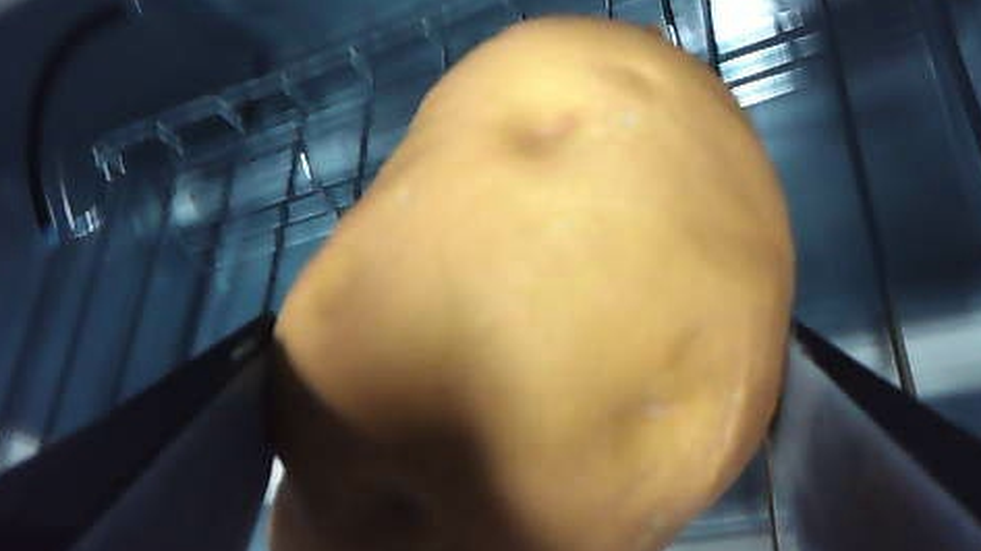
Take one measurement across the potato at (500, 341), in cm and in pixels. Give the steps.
Real size ≈ 5.4 cm
Edges: (338, 226), (719, 496)
Apparent size = √((719 - 338)² + (496 - 226)²) = 467 px
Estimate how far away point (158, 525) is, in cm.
9.2
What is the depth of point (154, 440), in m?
0.093
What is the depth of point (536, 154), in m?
0.103
